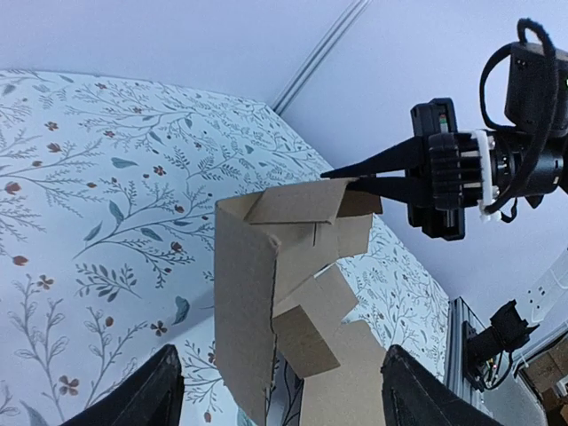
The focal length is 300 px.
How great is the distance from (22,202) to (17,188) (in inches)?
0.69

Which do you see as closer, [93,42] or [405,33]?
[93,42]

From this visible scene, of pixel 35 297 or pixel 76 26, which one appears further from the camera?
pixel 76 26

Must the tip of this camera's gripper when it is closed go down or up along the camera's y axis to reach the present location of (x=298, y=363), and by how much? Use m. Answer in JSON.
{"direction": "down", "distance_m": 0.071}

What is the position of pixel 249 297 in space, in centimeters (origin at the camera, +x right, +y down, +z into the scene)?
(-1.3, 3.7, 12.2)

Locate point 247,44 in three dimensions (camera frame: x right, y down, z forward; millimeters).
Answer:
(-74, -350, 584)

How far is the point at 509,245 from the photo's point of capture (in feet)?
1.990

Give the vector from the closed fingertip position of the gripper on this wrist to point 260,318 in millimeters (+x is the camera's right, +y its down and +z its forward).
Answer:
(-9, -8, 24)

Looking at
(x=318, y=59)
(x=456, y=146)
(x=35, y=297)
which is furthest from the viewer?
(x=318, y=59)

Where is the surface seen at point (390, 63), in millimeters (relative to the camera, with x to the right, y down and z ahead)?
(281, -371, 683)

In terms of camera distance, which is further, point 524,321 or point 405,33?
point 405,33

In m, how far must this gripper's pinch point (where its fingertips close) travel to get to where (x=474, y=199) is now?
0.105

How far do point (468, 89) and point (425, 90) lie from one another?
0.359 feet

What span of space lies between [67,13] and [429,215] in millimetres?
487

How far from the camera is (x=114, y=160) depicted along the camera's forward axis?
29.6cm

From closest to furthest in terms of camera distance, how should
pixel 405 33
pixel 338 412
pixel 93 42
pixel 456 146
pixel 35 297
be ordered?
pixel 456 146 → pixel 35 297 → pixel 338 412 → pixel 93 42 → pixel 405 33

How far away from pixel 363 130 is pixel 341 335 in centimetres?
58.4

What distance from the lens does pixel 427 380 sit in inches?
2.66

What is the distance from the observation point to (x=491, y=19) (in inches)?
20.51

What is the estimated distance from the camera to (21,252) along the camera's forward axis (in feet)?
0.542

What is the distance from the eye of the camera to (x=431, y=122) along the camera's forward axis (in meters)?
0.182

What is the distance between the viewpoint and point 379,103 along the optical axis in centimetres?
71.8

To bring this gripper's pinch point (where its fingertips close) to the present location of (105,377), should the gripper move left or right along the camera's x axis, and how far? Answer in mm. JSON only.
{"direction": "left", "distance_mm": 114}

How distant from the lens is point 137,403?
59 mm

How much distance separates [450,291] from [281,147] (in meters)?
0.576

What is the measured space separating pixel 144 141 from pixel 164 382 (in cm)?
33.9

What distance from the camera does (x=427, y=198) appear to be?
0.188 metres
